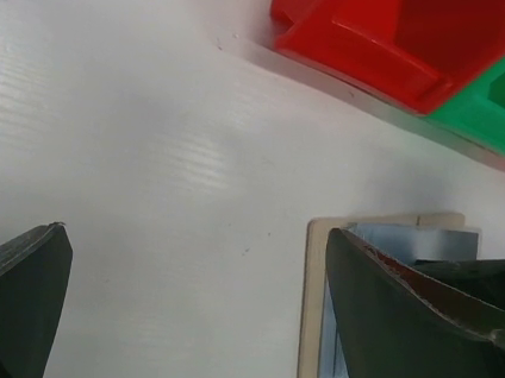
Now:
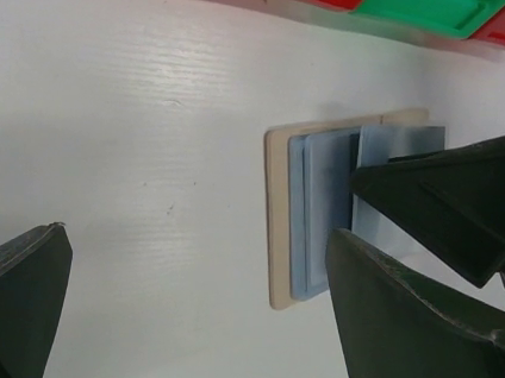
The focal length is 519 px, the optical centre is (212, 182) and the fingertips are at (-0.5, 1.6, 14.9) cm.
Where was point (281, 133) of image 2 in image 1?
[326, 222]
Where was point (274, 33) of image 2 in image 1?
[354, 124]
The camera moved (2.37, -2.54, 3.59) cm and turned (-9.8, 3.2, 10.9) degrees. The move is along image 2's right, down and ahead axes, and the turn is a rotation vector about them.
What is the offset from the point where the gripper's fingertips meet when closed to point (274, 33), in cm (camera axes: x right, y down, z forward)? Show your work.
Match in image 1: (354, 124)
Lens distortion: small
Without the rotation = (354, 124) rotated by (9.8, -3.2, -10.9) degrees = (306, 9)
Shift in x = 306 − 274 = 32 px
Pixels from centre = 306 − 212 = 94 px
Depth = (focal length × move right − pixels from centre × move ahead) / shift = (519 × 2.37 − 94 × 3.59) / 32 = (1230.03 − 337.46) / 32 = 892.57 / 32 = 27.9 cm
Right of the camera = (x − centre x) × depth / focal length = (274 − 212) × 27.9 / 519 = 3.3 cm
Down from the camera = (y − centre y) × depth / focal length = (33 − 182) × 27.9 / 519 = -8.0 cm
Offset = (right, down, depth) − fingertips = (3.3, -8.0, 27.9) − (-0.5, 1.6, 14.9) = (3.8, -9.6, 13.0) cm
Is that point where the fingertips would close? no
